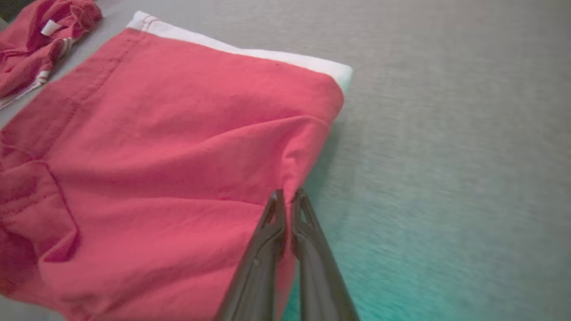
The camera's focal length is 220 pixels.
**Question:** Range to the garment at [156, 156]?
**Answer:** The garment at [156, 156] sits about 146 millimeters away.

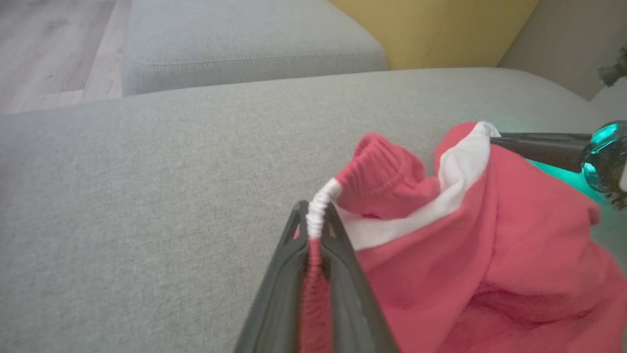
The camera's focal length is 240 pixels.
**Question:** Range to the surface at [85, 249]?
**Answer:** The surface at [85, 249] sits about 140 millimeters away.

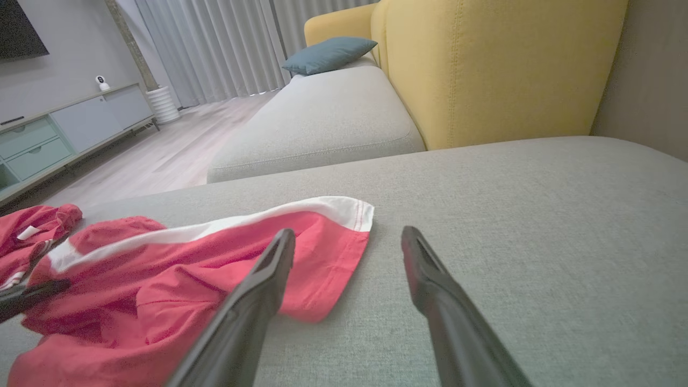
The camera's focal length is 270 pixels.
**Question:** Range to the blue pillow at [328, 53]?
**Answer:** The blue pillow at [328, 53] sits about 1531 millimeters away.

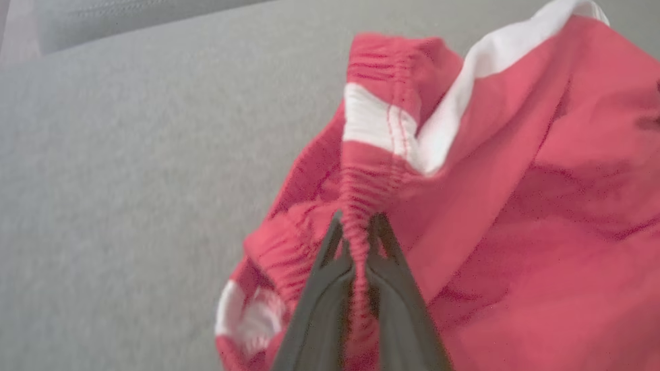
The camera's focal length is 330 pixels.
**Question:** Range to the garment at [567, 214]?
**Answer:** The garment at [567, 214] sits about 131 millimeters away.

